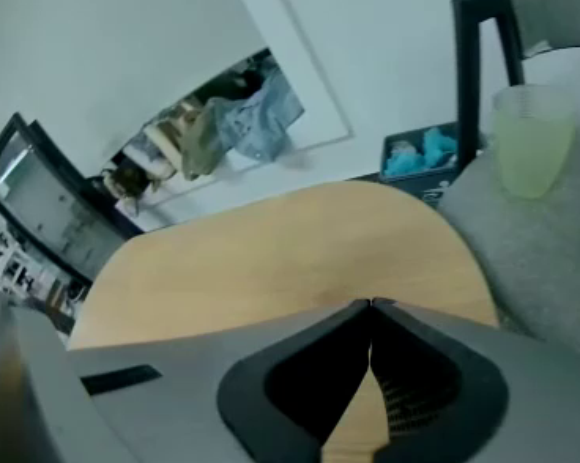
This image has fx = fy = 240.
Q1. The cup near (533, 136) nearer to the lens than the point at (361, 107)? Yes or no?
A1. yes

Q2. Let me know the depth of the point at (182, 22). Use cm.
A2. Estimated at 71.0 centimetres.

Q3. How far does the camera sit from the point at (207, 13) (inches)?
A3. Close to 26.1 inches.

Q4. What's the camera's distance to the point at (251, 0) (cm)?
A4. Depth: 45.7 centimetres.

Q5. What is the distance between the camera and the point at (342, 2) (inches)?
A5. 15.9 inches from the camera.

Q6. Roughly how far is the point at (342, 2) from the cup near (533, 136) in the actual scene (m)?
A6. They're about 0.562 metres apart.

